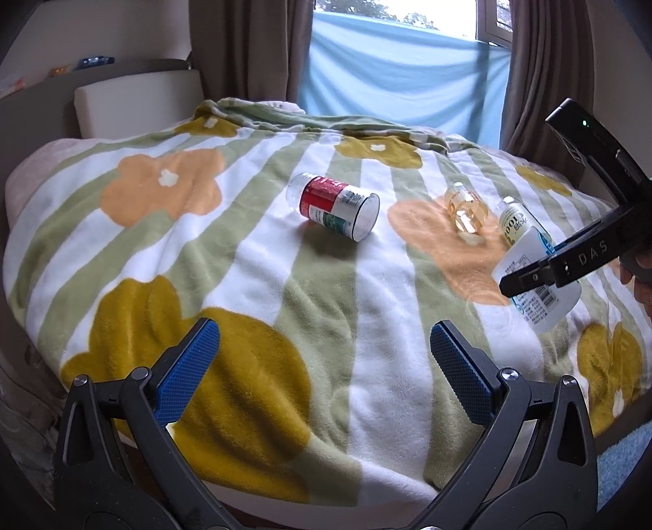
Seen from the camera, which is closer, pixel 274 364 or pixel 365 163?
pixel 274 364

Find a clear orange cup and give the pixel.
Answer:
(464, 207)

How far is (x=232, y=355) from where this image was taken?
0.567 feet

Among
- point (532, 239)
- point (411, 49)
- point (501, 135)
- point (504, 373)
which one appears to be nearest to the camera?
point (504, 373)

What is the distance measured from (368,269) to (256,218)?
0.186m

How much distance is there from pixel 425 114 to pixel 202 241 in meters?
1.224

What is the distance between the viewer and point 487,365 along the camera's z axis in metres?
0.072

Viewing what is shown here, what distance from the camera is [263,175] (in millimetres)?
488

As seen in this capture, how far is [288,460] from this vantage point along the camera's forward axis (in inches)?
4.97

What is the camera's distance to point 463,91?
958 mm

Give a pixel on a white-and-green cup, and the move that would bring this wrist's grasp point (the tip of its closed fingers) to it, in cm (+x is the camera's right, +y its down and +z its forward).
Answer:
(515, 219), offset (29.1, -8.2, 17.4)

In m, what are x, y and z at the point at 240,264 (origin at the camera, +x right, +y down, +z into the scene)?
(-0.096, 0.015, 0.268)

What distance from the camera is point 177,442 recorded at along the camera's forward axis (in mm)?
116

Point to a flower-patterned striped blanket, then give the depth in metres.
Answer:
[261, 261], 0.273 metres

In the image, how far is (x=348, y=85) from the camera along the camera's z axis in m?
1.051

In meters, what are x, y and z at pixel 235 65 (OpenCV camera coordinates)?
(-0.418, -0.852, 0.868)

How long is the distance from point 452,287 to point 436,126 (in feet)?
3.794

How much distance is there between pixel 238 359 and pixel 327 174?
0.414 m

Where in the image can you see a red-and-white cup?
(336, 207)

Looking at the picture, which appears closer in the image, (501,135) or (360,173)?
(360,173)

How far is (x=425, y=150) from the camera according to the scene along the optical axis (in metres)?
0.661
